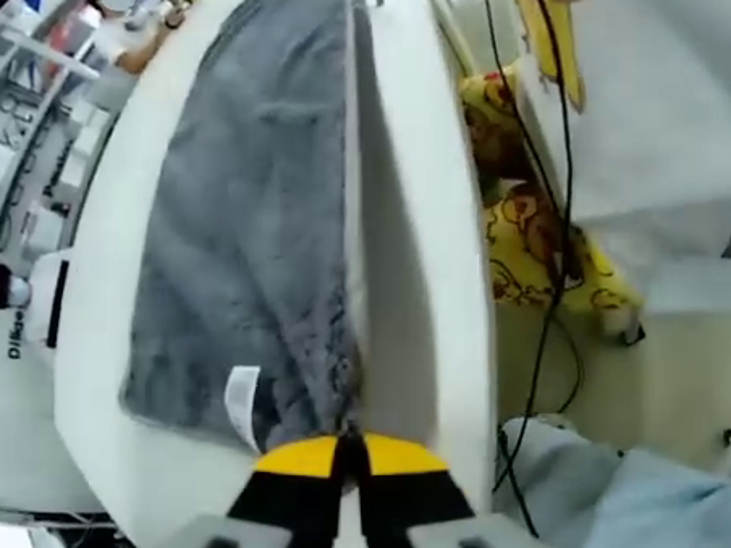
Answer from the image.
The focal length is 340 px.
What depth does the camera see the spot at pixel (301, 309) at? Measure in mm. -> 171
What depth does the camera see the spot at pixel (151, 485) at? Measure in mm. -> 256
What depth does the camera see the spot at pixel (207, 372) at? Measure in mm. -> 220
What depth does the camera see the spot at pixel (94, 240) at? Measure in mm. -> 597
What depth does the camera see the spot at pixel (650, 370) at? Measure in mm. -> 559
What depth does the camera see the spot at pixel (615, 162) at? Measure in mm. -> 221
